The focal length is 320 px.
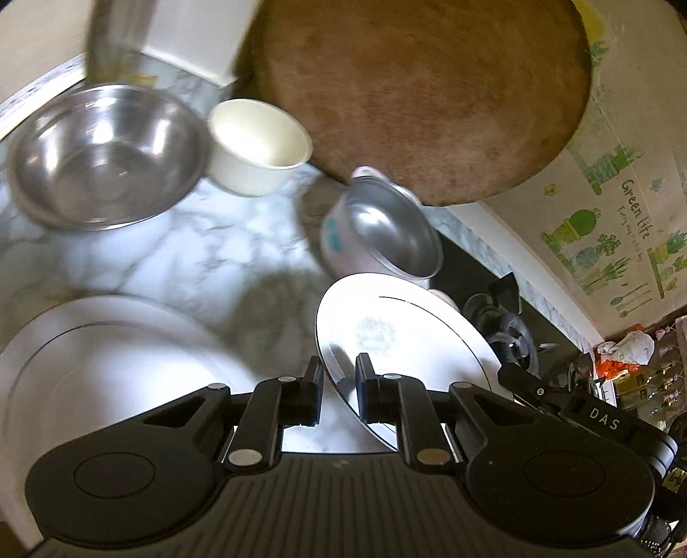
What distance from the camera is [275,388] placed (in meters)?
0.093

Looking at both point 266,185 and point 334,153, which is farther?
point 334,153

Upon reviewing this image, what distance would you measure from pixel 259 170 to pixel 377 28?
183mm

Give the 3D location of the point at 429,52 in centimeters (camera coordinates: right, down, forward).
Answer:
(8.8, -23.0, 24.9)

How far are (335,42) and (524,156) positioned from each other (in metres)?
0.258

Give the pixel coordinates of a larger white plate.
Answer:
[112,356]

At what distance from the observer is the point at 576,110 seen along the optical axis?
252mm

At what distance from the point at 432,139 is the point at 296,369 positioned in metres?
0.292

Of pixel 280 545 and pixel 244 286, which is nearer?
pixel 280 545

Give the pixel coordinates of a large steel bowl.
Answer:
(102,154)

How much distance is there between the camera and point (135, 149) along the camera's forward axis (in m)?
0.250

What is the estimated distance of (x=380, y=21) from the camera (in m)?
0.229

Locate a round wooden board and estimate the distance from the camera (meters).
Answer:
(421, 91), 0.290 meters

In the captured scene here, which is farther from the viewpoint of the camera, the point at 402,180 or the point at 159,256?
the point at 402,180

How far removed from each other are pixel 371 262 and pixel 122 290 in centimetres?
20.8

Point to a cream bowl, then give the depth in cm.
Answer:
(257, 144), 33.7 cm

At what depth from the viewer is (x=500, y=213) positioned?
0.557 metres

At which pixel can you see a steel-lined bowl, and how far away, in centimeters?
[387, 231], 36.3 centimeters

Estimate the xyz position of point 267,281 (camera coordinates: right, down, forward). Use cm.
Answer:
(-6.6, -0.2, 28.7)

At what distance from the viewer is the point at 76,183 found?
20.9 cm

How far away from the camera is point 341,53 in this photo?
0.264m

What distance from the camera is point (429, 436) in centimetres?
6.6
